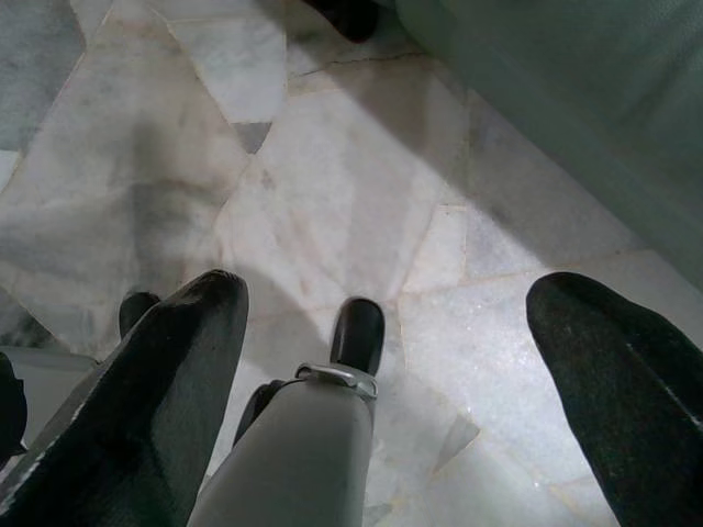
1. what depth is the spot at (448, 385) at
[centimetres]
around 64.1 centimeters
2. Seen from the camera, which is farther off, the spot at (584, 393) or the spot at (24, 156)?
the spot at (24, 156)
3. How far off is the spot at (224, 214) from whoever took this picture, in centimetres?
around 65.7 centimeters
